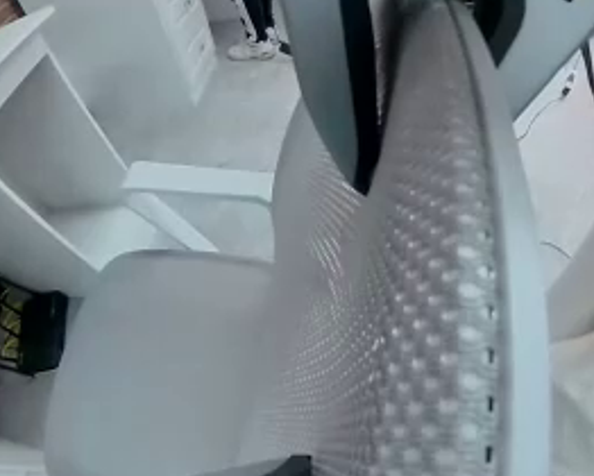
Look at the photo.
| 3D distance between point (x=518, y=100) and point (x=134, y=26) | 1.543 metres. |
| 3D distance between point (x=130, y=119) and point (x=175, y=66) | 0.383 metres. |
| 3D distance between point (x=372, y=32) and point (x=141, y=10) | 1.465 metres. |
| point (x=134, y=26) distance from lens | 1.221 metres. |
| range to point (x=130, y=119) | 1.591 metres. |
| camera depth of point (x=372, y=32) | 0.105 metres. |
